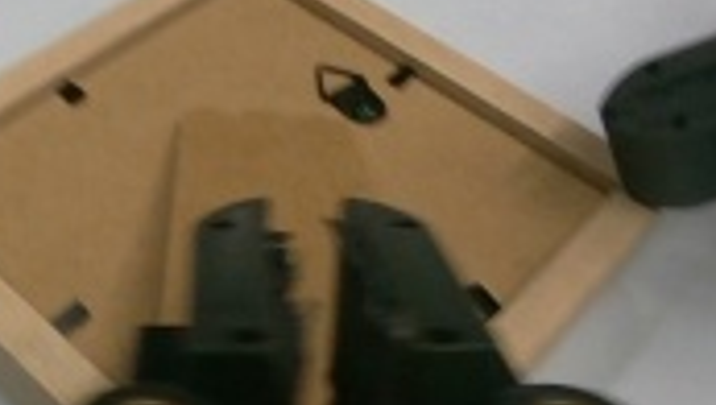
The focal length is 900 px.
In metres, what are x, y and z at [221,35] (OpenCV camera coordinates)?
(-0.032, -0.039, 0.208)

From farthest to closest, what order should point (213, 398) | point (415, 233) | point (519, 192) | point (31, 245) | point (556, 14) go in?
point (556, 14) → point (519, 192) → point (31, 245) → point (415, 233) → point (213, 398)

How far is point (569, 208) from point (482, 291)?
0.097 ft

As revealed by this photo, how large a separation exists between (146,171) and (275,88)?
0.121 ft

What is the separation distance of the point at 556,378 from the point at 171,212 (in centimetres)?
8.7

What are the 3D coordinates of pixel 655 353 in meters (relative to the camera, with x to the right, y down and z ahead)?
(0.063, 0.033, 0.203)

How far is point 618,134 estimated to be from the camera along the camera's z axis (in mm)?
175

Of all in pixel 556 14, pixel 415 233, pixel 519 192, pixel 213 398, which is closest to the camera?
pixel 213 398

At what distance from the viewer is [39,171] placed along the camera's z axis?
0.573ft

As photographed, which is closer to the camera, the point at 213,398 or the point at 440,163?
the point at 213,398

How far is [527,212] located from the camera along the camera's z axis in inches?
7.35

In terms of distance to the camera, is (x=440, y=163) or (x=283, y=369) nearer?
(x=283, y=369)

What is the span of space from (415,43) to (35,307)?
105 millimetres

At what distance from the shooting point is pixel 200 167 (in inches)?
6.89

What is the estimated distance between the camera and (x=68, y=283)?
159 millimetres

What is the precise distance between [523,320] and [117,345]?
0.072 metres

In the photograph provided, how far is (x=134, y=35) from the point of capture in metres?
0.201

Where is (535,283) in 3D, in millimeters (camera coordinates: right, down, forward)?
(32, 15, 171)

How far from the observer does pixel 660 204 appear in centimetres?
18.1

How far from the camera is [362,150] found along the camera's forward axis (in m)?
0.191

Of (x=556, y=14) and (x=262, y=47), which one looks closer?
(x=262, y=47)

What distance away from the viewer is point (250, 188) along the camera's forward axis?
0.568ft

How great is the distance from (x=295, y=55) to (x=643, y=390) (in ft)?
0.341
